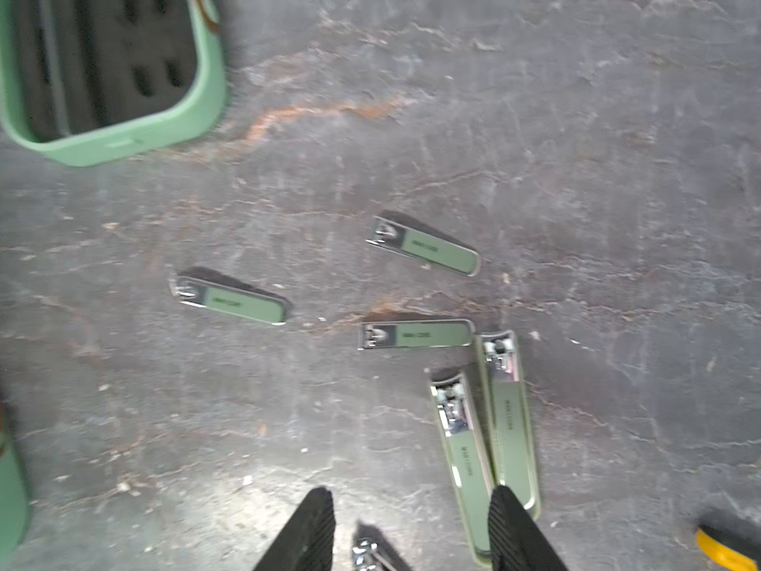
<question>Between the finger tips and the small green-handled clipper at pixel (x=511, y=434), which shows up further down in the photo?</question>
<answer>the finger tips</answer>
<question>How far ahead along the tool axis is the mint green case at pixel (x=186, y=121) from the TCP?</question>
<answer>14.2 centimeters</answer>
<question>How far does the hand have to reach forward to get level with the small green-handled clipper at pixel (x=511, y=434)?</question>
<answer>6.9 centimeters</answer>
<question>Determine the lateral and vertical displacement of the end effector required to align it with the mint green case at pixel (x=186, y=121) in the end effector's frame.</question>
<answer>11.7 centimeters left, then 8.7 centimeters up</answer>
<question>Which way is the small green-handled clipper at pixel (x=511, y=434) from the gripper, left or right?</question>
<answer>right</answer>
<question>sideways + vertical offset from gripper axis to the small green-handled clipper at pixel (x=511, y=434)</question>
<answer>4.7 centimeters right, then 3.8 centimeters down</answer>
